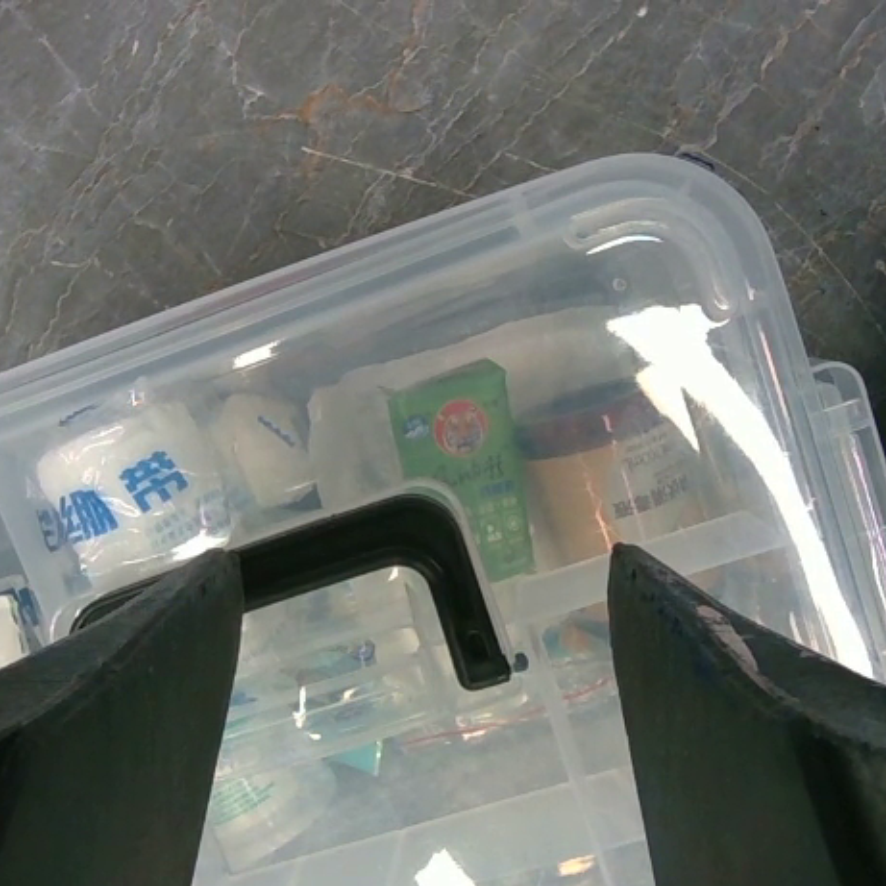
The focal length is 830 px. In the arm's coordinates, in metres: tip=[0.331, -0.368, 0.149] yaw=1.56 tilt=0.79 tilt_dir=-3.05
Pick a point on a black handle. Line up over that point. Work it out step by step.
Black handle: pixel (393, 533)
Spot straight below the gripper: (421, 566)
Offset right in the image ≈ -0.005 m
Offset up in the image ≈ 0.006 m
Image right, in the arm's axes = (cos(yaw), sin(yaw)) = (cos(1.56), sin(1.56)) = (0.011, 1.000)
Image up, in the arm's axes = (-sin(yaw), cos(yaw)) = (-1.000, 0.011)
Move = offset right · image right + offset up · image up = -0.005 · (0.011, 1.000) + 0.006 · (-1.000, 0.011) = (-0.006, -0.005) m
Target = tip + move = (0.331, -0.368) + (-0.006, -0.005) = (0.325, -0.373) m
Distance to move = √((-0.006)² + (-0.005)²) = 0.008 m
Lined up to begin with (within 0.02 m)? 0.008 < 0.02, so yes
